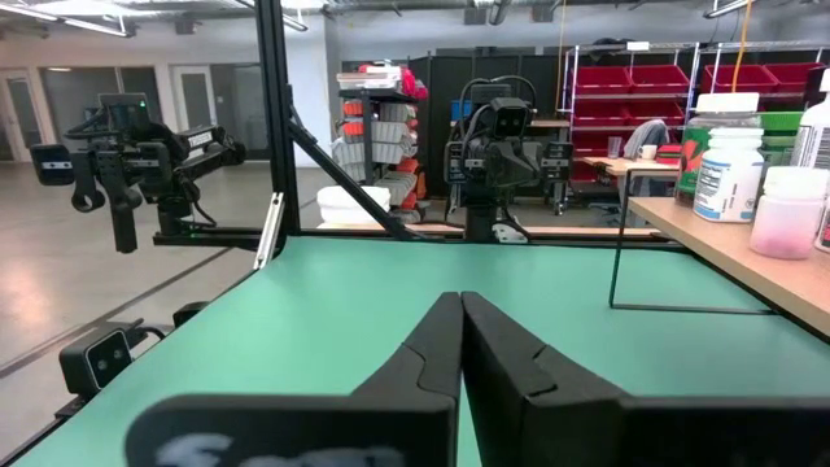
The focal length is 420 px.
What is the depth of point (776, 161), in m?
0.414
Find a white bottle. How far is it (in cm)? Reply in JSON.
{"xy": [733, 160], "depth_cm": 36.4}
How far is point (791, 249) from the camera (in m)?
0.287
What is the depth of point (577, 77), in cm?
401.3
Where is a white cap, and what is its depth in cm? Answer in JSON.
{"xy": [739, 103], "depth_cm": 40.1}
